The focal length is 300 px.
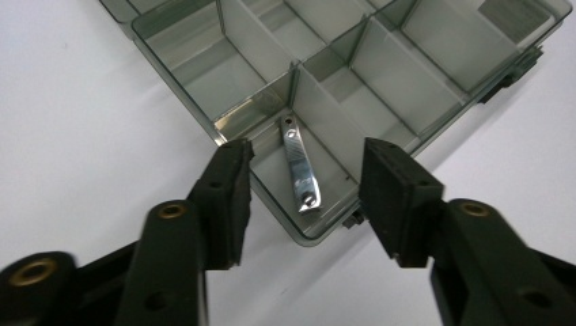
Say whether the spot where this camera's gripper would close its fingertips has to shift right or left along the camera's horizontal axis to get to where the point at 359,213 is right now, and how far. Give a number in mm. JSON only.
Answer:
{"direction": "right", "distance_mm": 23}

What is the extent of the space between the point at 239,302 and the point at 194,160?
0.075 meters

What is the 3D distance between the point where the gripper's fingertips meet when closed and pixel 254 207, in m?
0.055

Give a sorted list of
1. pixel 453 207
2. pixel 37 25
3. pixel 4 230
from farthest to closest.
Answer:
pixel 37 25
pixel 4 230
pixel 453 207

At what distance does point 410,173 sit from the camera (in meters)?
0.078

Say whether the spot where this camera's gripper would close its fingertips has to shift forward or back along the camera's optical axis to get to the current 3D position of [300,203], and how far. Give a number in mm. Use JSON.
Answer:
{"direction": "forward", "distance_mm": 39}

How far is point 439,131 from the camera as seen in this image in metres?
0.131

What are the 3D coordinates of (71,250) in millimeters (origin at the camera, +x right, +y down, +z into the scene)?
(-104, 42, 141)

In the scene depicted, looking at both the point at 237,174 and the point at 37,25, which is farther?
the point at 37,25

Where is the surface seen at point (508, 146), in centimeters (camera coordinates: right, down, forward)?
(13.5, -1.0, 17.9)

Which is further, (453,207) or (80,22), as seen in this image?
(80,22)

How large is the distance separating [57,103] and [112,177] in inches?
2.17

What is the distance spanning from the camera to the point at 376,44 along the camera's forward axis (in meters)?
0.154

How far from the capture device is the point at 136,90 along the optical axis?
169 mm

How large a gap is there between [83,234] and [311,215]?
11.4cm

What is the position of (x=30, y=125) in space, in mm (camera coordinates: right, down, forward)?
(-139, -20, 157)

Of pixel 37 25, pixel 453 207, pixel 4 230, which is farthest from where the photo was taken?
pixel 37 25

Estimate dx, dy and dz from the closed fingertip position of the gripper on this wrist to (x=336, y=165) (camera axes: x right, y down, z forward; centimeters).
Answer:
(1.7, -0.1, 5.4)

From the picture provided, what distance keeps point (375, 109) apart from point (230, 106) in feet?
0.284

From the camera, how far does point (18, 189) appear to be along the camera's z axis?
0.147m

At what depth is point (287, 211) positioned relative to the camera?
0.156m

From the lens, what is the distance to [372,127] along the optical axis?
17.5 cm

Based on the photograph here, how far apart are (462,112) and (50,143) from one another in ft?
0.688

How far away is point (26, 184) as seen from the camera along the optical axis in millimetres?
148

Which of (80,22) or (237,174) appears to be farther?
(80,22)

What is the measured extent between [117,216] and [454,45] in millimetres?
209

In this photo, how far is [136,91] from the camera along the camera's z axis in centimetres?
16.9
